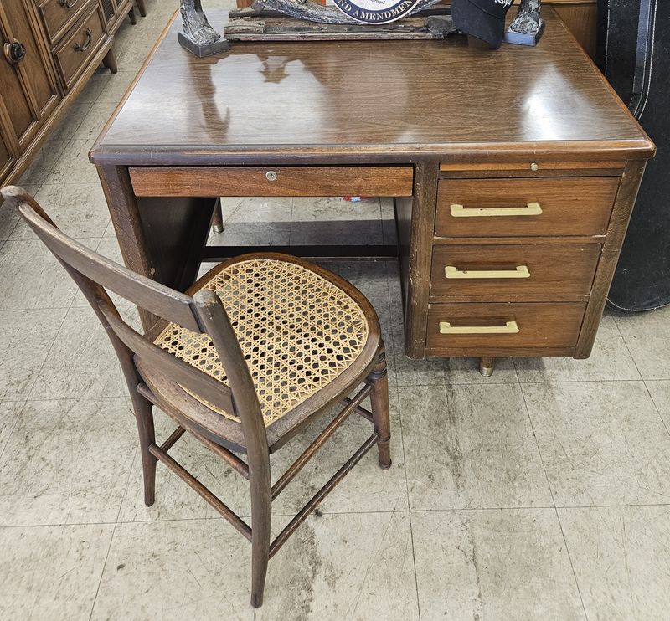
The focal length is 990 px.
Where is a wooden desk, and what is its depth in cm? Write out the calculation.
Position in the image: (404, 154)
Edges: (107, 125), (631, 208)
Apparent size = sqrt((631 - 107)^2 + (208 - 125)^2) = 531 px
Physical size ≈ 112.5 cm
Distance from the camera = focal length * physical size / apparent size = 990 * 112.5 / 531 = 209.7 cm
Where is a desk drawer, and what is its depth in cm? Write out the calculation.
Position in the image: (273, 181)
Edges: (132, 181), (411, 181)
Apparent size = 411 - 132 = 279 px
Physical size ≈ 57.2 cm
Distance from the camera = focal length * physical size / apparent size = 990 * 57.2 / 279 = 203.0 cm
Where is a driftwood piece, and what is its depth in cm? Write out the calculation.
Position in the image: (335, 29)
Edges: (224, 31), (454, 29)
Apparent size = sqrt((454 - 224)^2 + (31 - 29)^2) = 230 px
Physical size ≈ 54.2 cm
Distance from the camera = focal length * physical size / apparent size = 990 * 54.2 / 230 = 233.3 cm
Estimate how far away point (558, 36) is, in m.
2.329
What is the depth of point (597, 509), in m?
2.218
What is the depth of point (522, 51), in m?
2.268
